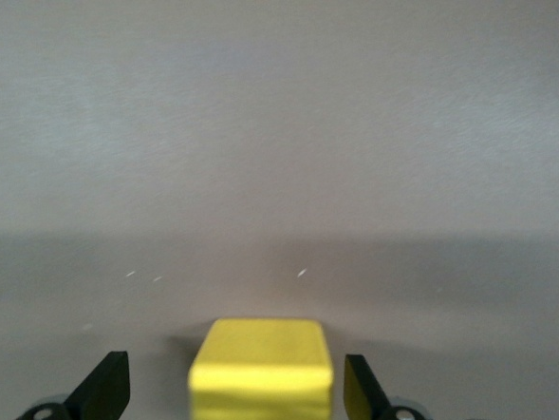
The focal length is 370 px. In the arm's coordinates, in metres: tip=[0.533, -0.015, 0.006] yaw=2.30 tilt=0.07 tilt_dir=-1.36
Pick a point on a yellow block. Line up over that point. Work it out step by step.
Yellow block: at (260, 377)
Going straight down, the gripper lands at: (240, 363)
Offset right in the image ≈ 0.012 m
Offset up in the image ≈ 0.012 m, ignoring height (the point only appears below the landing spot because of the viewpoint)
Image right, in the arm's axes = (cos(yaw), sin(yaw)) = (cos(2.30), sin(2.30)) = (-0.666, 0.746)
Image up, in the arm's axes = (-sin(yaw), cos(yaw)) = (-0.746, -0.666)
Move = offset right × image right + offset up × image up = 0.012 × (-0.666, 0.746) + 0.012 × (-0.746, -0.666) = (-0.017, 0.001) m
New position = tip + move = (0.533, -0.015) + (-0.017, 0.001) = (0.516, -0.014) m
Distance to move = √((-0.017)² + 0.001²) = 0.017 m
Already lined up (within 0.02 m)? 0.017 < 0.02, so yes
